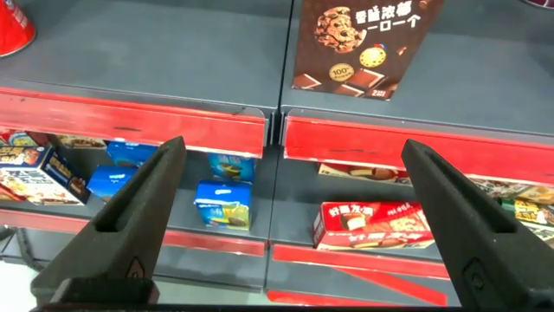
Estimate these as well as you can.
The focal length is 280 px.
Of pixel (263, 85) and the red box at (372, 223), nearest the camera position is pixel (263, 85).
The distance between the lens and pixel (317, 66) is 239 millimeters.
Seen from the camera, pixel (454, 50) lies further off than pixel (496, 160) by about 53 millimeters.
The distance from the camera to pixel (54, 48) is 282 millimeters.
